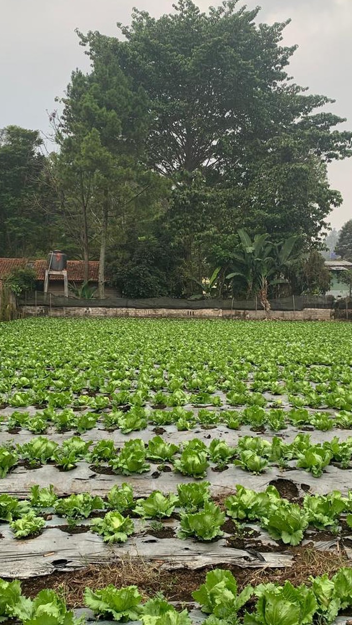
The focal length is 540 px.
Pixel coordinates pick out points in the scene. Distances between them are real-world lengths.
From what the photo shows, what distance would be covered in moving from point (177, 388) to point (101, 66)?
28831 millimetres

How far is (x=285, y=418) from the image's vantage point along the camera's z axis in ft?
20.8

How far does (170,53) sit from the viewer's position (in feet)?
114

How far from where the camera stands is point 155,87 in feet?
120

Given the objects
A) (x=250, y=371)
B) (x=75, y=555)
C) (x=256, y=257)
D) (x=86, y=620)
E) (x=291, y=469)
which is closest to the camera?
(x=86, y=620)

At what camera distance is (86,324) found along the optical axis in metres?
24.6

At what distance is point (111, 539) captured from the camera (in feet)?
10.3

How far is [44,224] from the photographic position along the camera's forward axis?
42347 millimetres

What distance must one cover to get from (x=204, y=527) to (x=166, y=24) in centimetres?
3923

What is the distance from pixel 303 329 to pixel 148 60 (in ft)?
74.0

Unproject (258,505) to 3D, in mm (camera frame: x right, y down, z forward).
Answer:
(541, 1260, 3518)

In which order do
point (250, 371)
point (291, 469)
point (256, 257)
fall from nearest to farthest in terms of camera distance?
1. point (291, 469)
2. point (250, 371)
3. point (256, 257)

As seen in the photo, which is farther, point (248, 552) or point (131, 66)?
point (131, 66)

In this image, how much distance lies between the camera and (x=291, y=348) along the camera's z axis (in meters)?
14.7

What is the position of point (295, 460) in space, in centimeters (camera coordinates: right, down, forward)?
(108, 133, 483)

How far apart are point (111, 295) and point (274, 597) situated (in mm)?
34109

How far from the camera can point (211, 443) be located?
4.81 meters

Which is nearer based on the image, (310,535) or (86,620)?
(86,620)

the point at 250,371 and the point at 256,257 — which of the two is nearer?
the point at 250,371

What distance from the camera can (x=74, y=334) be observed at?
18.2m

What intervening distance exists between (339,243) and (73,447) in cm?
6063

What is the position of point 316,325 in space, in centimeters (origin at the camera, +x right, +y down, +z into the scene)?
(704, 63, 2691)

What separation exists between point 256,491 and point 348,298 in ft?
104
